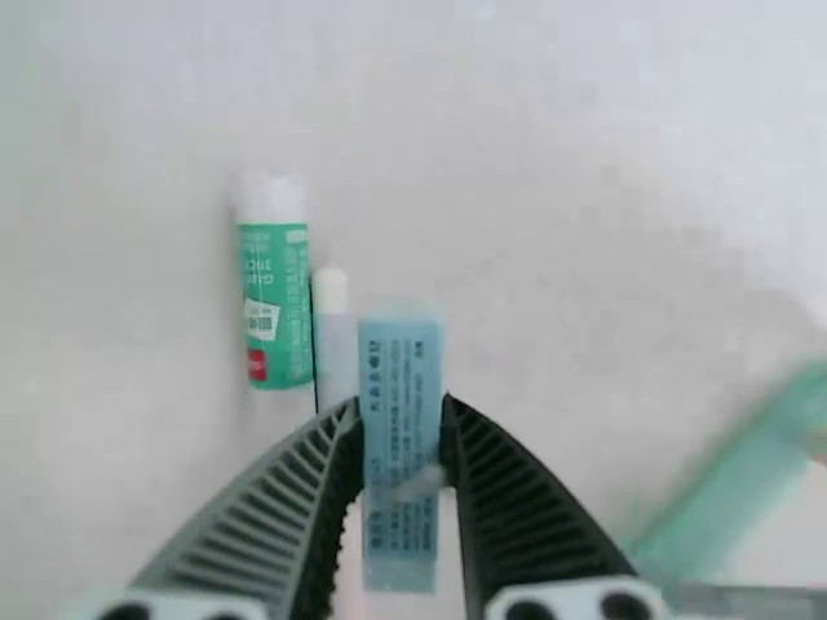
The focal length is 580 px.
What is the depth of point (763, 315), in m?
0.186
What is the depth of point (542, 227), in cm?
18.0
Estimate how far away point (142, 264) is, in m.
0.180
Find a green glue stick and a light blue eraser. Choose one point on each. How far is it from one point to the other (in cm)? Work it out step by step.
Green glue stick: at (272, 218), depth ~ 16.2 cm
Light blue eraser: at (401, 345), depth ~ 11.7 cm
Offset in the image plane ~ 4.9 cm
Depth offset = 16.2 - 11.7 = 4.5 cm
Distance = sqrt(offset in the image plane**2 + depth offset**2) = sqrt(4.9**2 + 4.5**2) = 6.7 cm
